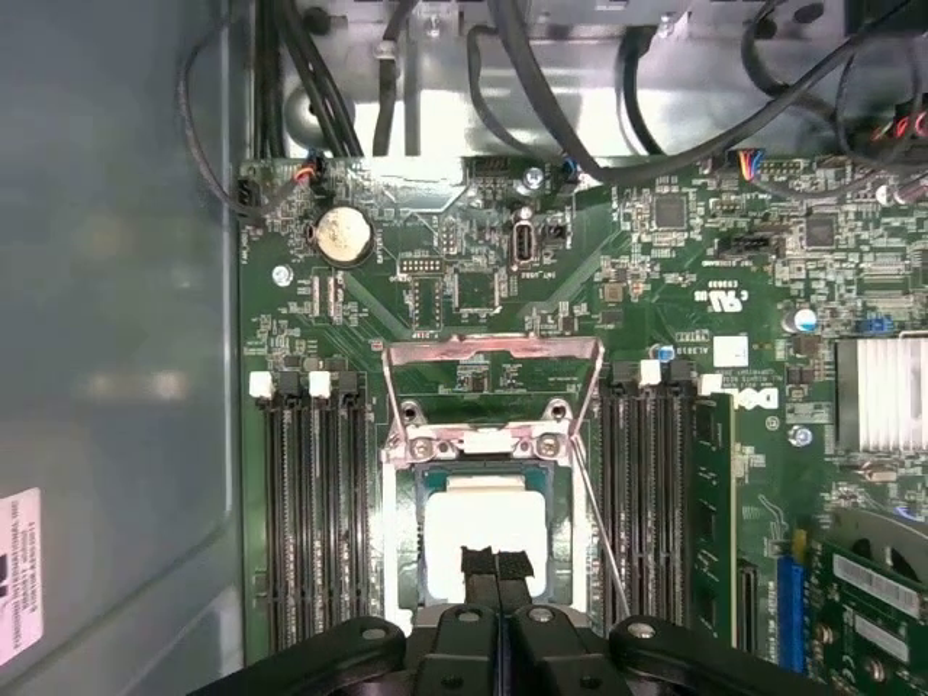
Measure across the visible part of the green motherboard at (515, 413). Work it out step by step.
Real span ~ 23.1 cm
Edge pixels: (242, 406), (866, 423)
Span in the image = sqrt((866 - 242)**2 + (423 - 406)**2) = 624 px
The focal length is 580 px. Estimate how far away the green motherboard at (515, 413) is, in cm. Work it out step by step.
Distance = focal length * real span / span in the image = 580 * 23.1 / 624 = 21.5 cm
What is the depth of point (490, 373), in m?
0.22
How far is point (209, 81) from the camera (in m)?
0.20
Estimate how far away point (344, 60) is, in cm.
23.3
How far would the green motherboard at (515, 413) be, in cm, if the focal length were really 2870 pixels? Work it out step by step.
Distance = focal length * real span / span in the image = 2870 * 23.1 / 624 = 106.2 cm
